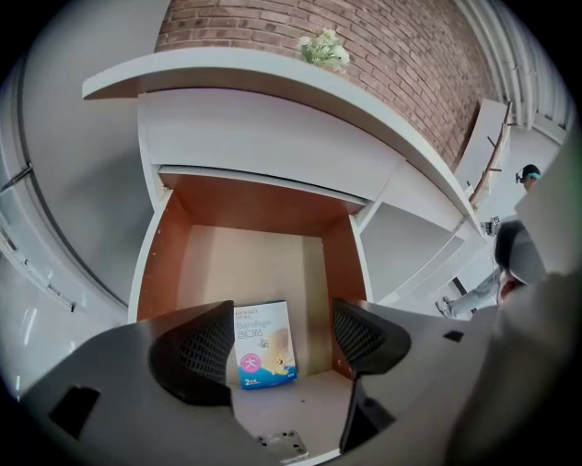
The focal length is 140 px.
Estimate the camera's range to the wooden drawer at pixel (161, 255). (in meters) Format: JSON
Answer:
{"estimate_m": 0.140}
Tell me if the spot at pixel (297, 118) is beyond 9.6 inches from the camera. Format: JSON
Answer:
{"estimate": false}
